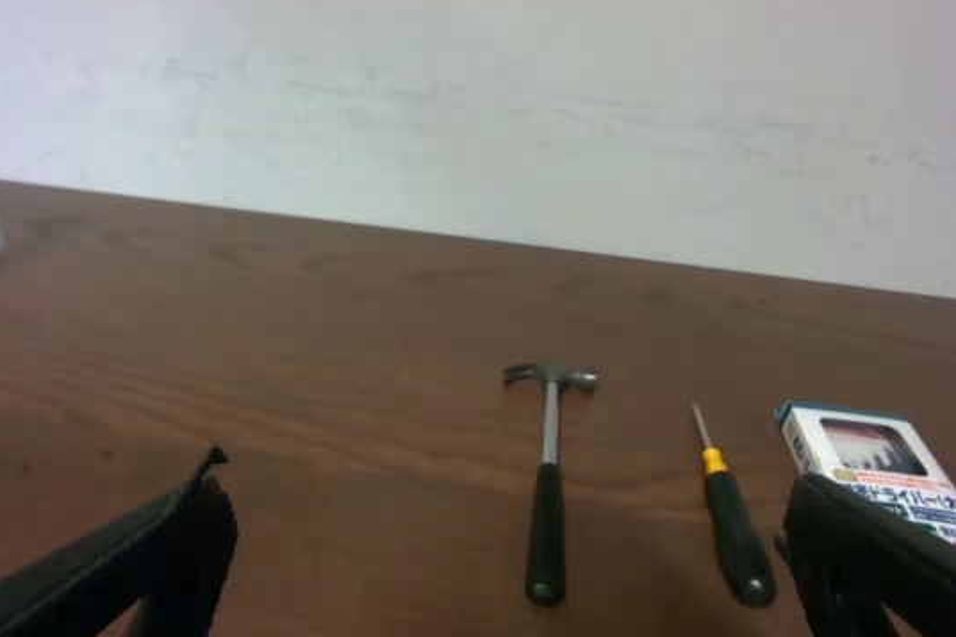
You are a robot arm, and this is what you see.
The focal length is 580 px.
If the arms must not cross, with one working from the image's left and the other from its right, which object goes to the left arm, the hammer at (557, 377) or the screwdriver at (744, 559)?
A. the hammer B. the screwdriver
A. the hammer
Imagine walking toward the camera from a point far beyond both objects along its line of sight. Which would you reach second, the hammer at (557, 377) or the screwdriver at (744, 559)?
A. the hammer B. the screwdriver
B. the screwdriver
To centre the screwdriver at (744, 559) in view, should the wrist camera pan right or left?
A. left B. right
B. right
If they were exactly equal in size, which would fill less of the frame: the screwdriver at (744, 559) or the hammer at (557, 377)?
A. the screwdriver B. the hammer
B. the hammer
